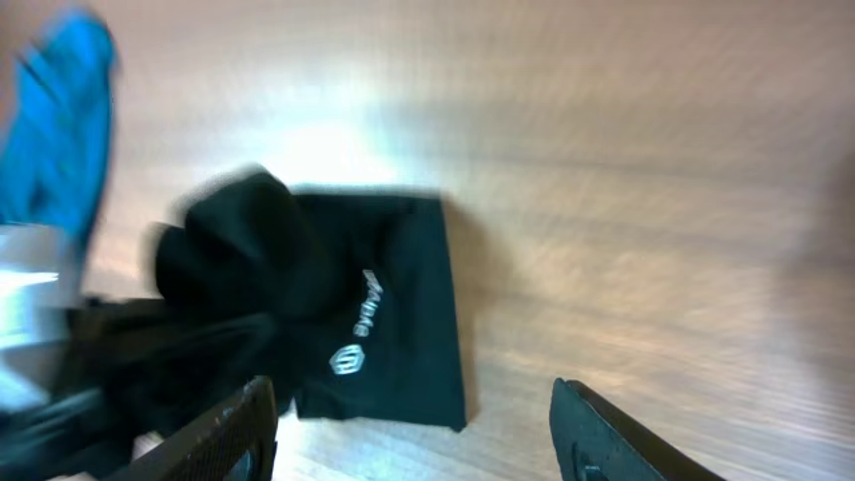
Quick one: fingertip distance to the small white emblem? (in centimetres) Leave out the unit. 26.2
